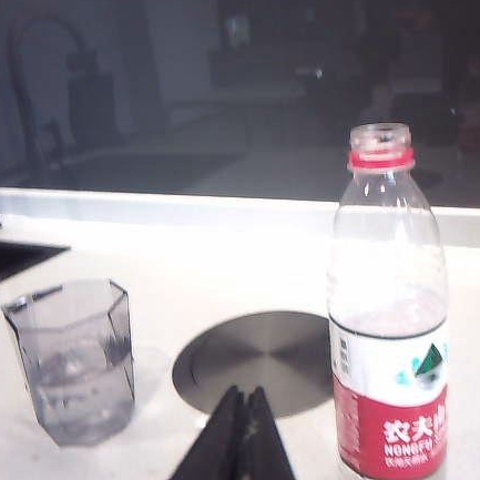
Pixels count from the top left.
### Would cropping away the left half of the photo leave the mug in it?
(A) yes (B) no
(B) no

### When the bottle at <389, 315> is pulled away from the mug, which side of the bottle at <389, 315> goes first, right or left?
(A) left (B) right
(B) right

